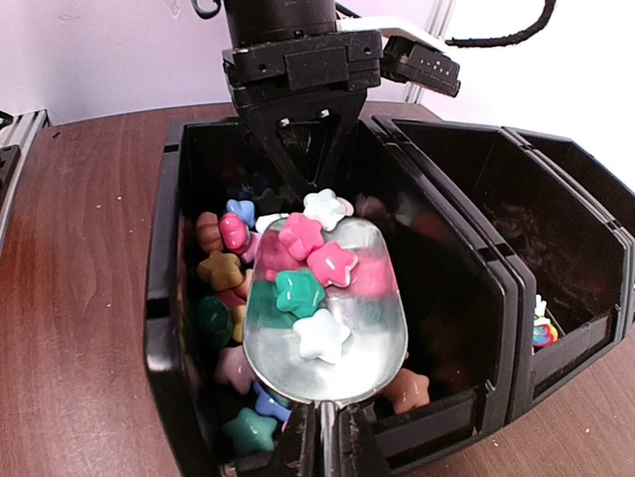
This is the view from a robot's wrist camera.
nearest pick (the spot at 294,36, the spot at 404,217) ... the spot at 294,36
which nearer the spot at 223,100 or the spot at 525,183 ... the spot at 525,183
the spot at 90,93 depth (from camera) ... 15 inches
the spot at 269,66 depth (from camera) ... 5 inches
